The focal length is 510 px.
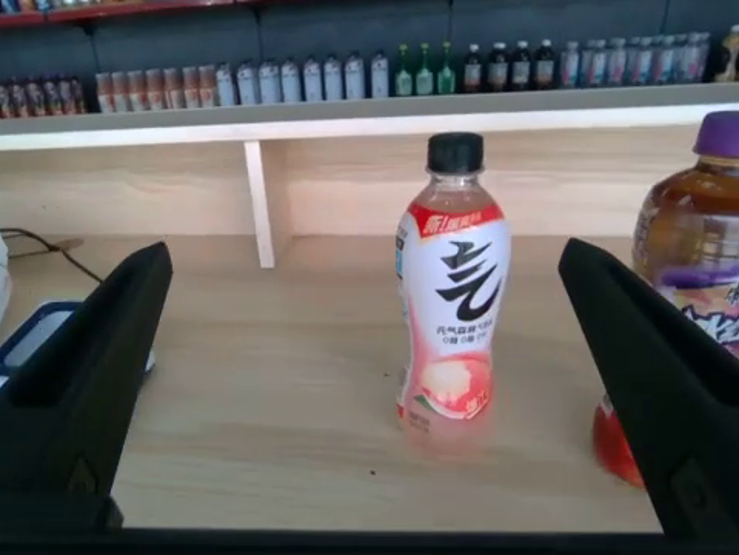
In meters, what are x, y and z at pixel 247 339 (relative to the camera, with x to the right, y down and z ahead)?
(-0.110, 0.056, 0.448)

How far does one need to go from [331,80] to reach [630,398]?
2093mm

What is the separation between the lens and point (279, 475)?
315 millimetres

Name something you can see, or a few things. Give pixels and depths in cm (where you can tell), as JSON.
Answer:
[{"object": "black cap", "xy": [454, 153], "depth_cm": 24.9}, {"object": "white scanner", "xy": [36, 343]}]

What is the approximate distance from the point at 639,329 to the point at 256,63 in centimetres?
234.6

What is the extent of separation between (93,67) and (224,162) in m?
2.05

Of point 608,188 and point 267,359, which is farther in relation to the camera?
point 608,188

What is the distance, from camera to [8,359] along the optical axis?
13.00 inches

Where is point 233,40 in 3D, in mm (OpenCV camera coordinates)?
(-586, -1017, 2127)

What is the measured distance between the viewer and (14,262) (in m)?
0.63

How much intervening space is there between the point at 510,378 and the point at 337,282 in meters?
0.21

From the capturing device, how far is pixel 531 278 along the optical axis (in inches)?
20.74

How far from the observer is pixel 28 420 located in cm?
7.0

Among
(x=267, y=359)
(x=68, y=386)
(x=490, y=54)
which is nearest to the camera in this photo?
(x=68, y=386)

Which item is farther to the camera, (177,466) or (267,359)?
(267,359)

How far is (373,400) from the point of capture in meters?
0.38

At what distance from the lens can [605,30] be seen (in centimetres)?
196.9

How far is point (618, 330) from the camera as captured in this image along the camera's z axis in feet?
0.34
